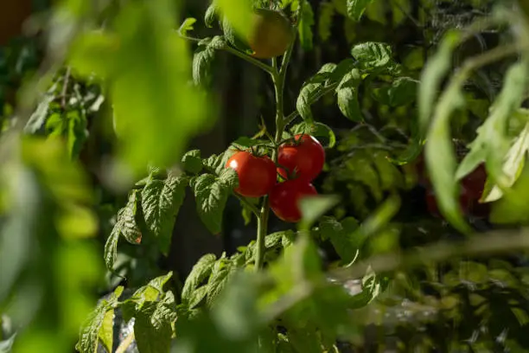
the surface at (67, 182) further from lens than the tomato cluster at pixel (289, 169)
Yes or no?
no
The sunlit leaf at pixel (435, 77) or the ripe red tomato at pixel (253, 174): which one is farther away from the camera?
the ripe red tomato
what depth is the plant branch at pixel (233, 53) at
The plant branch at pixel (233, 53) sits about 1199 millimetres away.
